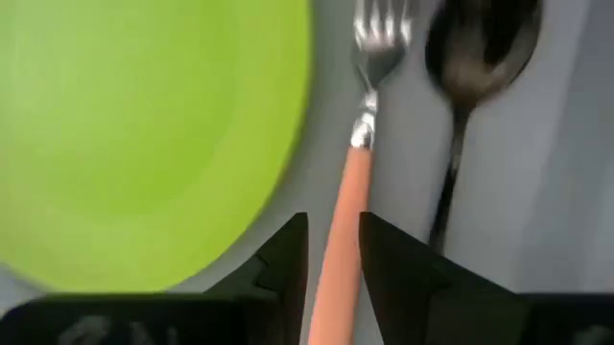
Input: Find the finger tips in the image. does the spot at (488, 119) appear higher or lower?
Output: Higher
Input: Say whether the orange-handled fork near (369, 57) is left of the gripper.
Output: No
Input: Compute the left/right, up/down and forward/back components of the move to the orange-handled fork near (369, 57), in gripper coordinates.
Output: Right by 1.6 cm, up by 5.5 cm and forward by 4.1 cm
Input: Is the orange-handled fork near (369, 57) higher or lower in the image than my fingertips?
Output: Higher
